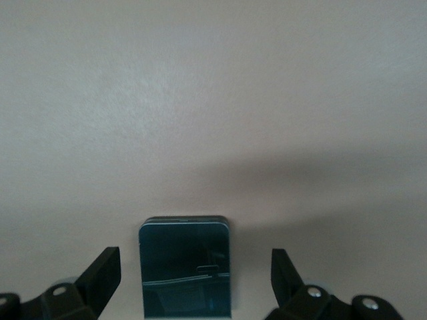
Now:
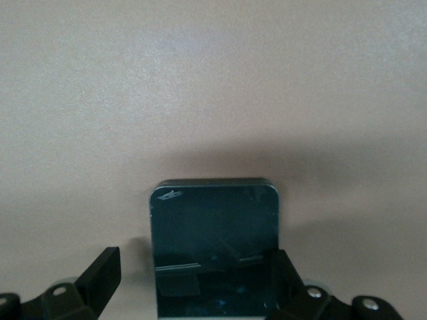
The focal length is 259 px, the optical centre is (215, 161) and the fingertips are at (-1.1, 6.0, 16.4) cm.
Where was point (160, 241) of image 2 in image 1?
[147, 263]
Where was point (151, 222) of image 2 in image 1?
[140, 248]
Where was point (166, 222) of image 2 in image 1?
[151, 249]
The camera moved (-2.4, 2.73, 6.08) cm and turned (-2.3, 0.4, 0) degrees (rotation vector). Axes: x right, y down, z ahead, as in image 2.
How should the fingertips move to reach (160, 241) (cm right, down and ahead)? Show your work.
Match in image 1: (147, 263)
Lens distortion: small
Corrected for the turn = (147, 263) rotated by (2.3, -0.4, 0) degrees = (146, 251)
Shift in x = 146 - 160 = -14 px
Pixels from centre = 146 - 215 = -69 px
Depth = (focal length * move right - pixels from centre * move ahead) / shift = (259 * (-2.4) - (-69) * 6.08) / (-14) = (-621.6 - (-419.52)) / (-14) = -202.08 / (-14) = 14.4 cm
Right of the camera = (x - centre x) * depth / focal length = (160 - 215) * 14.4 / 259 = -3.1 cm
Down from the camera = (y - centre y) * depth / focal length = (241 - 161) * 14.4 / 259 = 4.4 cm
From the fingertips = (right, down, depth) - fingertips = (-3.1, 4.4, 14.4) - (-1.1, 6.0, 16.4) = (-2.0, -1.6, -2.0) cm
Between the fingers? maybe
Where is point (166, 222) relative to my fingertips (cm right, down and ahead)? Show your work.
Match in image 1: (151, 249)
Lens distortion: small
Corrected for the turn = (151, 249) rotated by (2.3, -0.4, 0) degrees = (150, 238)
Shift in x = 150 - 166 = -16 px
Pixels from centre = 150 - 215 = -65 px
Depth = (focal length * move right - pixels from centre * move ahead) / shift = (259 * (-2.4) - (-65) * 6.08) / (-16) = (-621.6 - (-395.2)) / (-16) = -226.4 / (-16) = 14.2 cm
Right of the camera = (x - centre x) * depth / focal length = (166 - 215) * 14.2 / 259 = -2.7 cm
Down from the camera = (y - centre y) * depth / focal length = (222 - 161) * 14.2 / 259 = 3.3 cm
From the fingertips = (right, down, depth) - fingertips = (-2.7, 3.3, 14.2) - (-1.1, 6.0, 16.4) = (-1.6, -2.7, -2.2) cm
Between the fingers? no
